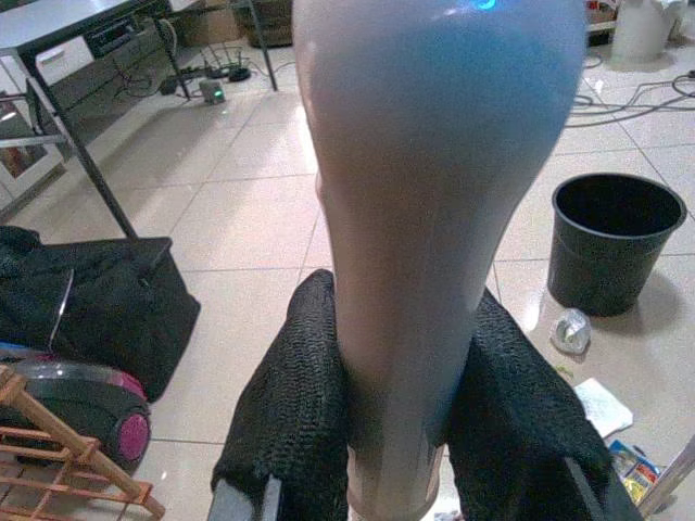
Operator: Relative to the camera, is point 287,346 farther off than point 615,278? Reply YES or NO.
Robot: NO
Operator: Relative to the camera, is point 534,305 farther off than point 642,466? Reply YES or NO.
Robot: YES
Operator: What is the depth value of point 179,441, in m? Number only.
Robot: 0.928
